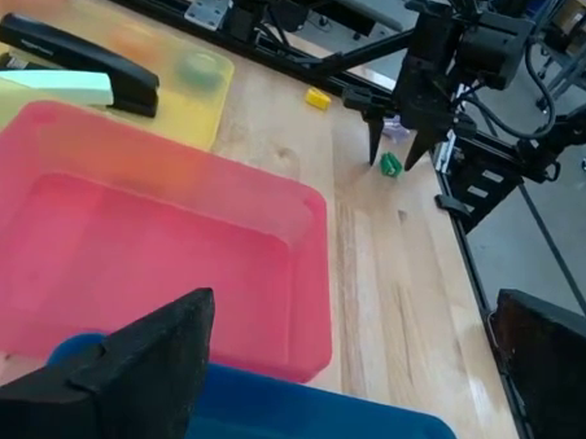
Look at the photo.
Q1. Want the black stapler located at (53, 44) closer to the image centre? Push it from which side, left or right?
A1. left

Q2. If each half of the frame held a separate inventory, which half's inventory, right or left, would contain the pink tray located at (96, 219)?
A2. left

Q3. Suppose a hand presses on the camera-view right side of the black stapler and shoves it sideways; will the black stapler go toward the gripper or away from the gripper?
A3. away from the gripper

